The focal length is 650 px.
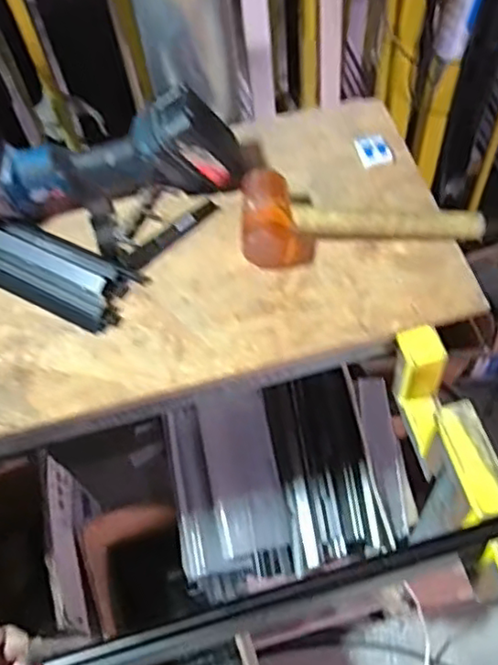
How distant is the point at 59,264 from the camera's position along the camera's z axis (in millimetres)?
777

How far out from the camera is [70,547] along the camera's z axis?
1.092 meters

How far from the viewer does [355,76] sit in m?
1.961

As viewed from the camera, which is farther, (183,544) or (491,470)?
(183,544)

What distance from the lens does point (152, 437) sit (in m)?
1.121

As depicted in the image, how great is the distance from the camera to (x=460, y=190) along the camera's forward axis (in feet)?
5.120

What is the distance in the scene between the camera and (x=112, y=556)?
4.014 feet

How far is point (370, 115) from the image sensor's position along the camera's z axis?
89.4 cm

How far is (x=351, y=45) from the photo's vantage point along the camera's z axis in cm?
194.4

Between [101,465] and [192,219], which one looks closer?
[192,219]

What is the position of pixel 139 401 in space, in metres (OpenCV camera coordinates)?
(-0.116, 0.076, 0.705)

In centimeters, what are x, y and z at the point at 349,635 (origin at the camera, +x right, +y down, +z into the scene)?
(21.8, 66.3, 134.6)

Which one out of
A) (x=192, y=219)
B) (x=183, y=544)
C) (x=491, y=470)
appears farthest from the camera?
(x=183, y=544)

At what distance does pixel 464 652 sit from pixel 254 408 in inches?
30.64

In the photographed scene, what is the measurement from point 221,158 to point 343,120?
0.198 meters

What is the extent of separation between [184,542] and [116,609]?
0.293 m

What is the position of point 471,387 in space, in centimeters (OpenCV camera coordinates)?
(59.1, 14.5, 165.9)

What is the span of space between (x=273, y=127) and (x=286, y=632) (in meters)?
0.961

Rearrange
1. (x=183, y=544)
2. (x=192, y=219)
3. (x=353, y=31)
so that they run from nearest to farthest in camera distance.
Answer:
(x=192, y=219), (x=183, y=544), (x=353, y=31)

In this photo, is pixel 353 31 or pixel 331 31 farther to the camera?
pixel 353 31

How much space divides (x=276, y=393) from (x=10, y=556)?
56.1 cm

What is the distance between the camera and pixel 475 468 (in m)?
0.638

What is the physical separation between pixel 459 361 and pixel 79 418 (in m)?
1.205
